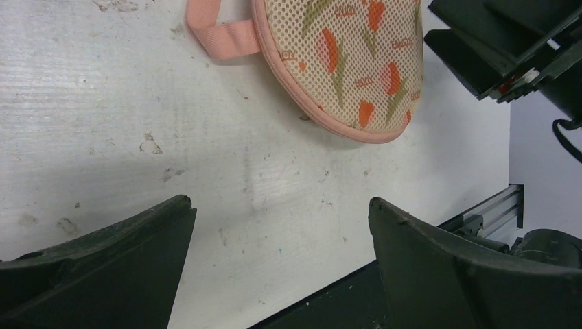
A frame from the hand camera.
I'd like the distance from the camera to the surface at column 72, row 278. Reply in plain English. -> 0.068 m, roughly.
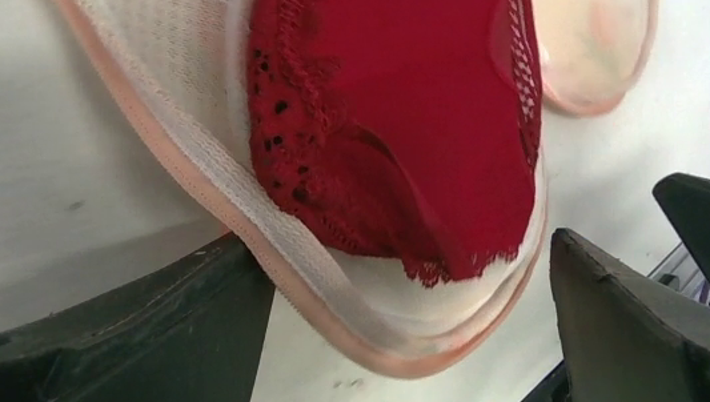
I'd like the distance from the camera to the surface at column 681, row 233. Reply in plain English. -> 0.222 m, roughly.
